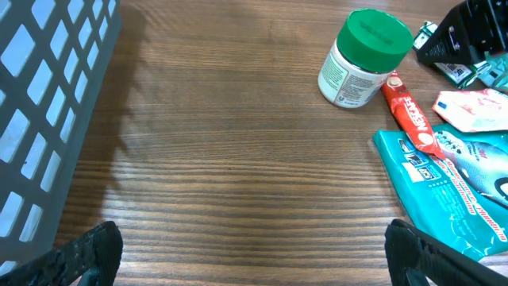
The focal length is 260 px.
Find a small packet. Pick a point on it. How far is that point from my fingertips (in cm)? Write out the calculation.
Where the fingertips would meet: at (252, 234), depth ≈ 9.5 cm
Small packet: at (406, 111), depth ≈ 28.7 cm
Ahead = object depth − fingertip depth = 28.7 − 9.5 = 19.2 cm
Right of the fingertips ≈ 17.1 cm
Down from the fingertips ≈ -6.9 cm
Total distance = √(ahead² + right² + down²) = √(19.2² + 17.1² + (-6.9)²) = 26.6 cm
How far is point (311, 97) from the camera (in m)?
0.299
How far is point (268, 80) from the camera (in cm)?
30.4
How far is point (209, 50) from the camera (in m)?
0.315
